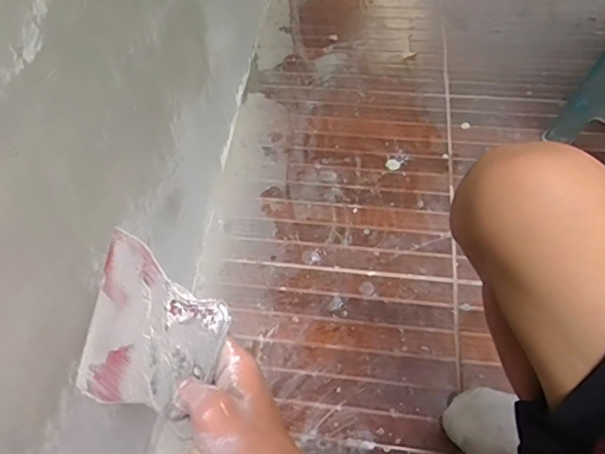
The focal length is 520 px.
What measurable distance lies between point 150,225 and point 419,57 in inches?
27.52

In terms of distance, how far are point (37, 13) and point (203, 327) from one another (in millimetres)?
261

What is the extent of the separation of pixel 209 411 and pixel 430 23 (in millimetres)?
1014

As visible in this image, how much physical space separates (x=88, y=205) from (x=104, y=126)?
77 millimetres

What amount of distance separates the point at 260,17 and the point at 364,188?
0.480 meters

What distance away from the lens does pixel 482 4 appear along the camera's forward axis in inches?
44.65

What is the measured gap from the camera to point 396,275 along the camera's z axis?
2.478 feet

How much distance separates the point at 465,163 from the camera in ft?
2.837

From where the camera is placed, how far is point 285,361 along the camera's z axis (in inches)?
26.98

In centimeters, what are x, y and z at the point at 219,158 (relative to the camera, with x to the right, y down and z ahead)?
(-13.6, -11.3, 85.0)

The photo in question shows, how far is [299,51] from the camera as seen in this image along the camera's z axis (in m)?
1.060

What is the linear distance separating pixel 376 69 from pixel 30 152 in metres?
0.780

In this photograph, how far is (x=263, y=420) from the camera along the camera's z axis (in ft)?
0.995

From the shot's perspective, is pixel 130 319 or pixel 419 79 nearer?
pixel 130 319

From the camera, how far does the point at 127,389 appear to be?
0.358 m

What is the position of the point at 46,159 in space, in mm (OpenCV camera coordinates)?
(-197, -52, 397)

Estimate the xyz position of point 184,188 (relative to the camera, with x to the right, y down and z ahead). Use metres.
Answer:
(-0.158, -0.052, 0.693)

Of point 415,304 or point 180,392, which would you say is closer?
point 180,392

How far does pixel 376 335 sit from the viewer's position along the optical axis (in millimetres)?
701

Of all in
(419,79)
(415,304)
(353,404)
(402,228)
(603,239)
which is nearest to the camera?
(603,239)

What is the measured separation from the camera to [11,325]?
0.364 meters

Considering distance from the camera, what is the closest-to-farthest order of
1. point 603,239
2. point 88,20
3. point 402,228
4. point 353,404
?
point 603,239
point 88,20
point 353,404
point 402,228

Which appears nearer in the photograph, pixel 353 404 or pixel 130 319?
pixel 130 319
